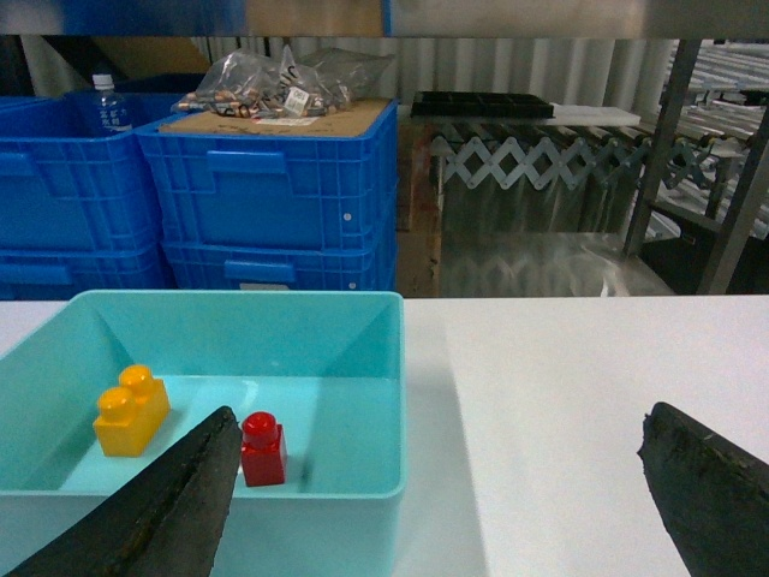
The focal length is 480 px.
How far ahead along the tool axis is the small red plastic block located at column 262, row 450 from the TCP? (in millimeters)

Something like 183 millimeters.

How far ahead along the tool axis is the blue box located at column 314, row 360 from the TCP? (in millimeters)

Something like 322 millimeters.

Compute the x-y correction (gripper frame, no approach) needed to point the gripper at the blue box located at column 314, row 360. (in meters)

Move 0.094 meters left and 0.234 meters down.

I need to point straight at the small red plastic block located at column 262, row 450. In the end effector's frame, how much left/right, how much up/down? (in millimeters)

Go 110 millimeters left and 214 millimeters down.

